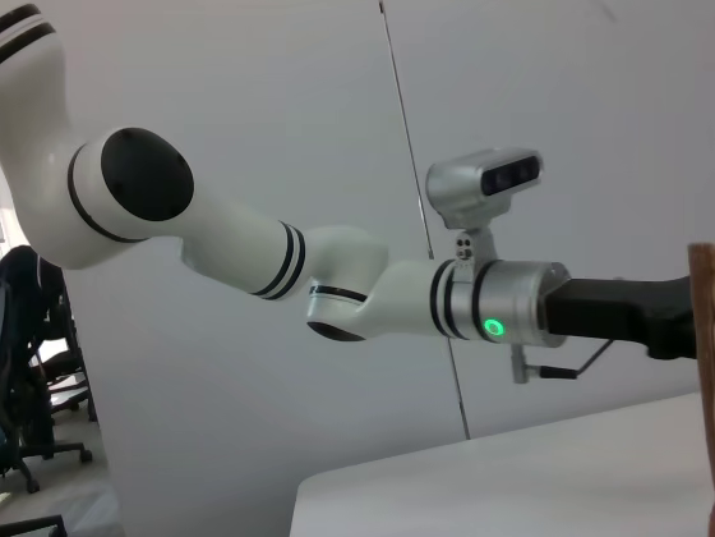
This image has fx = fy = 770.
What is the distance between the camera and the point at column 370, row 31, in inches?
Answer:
Maybe 32.2 inches.
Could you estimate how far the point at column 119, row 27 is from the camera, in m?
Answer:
Depth: 0.807 meters.
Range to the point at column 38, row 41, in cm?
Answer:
It's roughly 44.4 centimeters from the lens.
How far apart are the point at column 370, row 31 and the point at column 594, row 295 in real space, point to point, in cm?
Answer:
Roughly 45.5 centimeters.
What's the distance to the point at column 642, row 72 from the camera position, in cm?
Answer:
About 83.6 centimeters from the camera.
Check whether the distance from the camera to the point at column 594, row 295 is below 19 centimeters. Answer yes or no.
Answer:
No
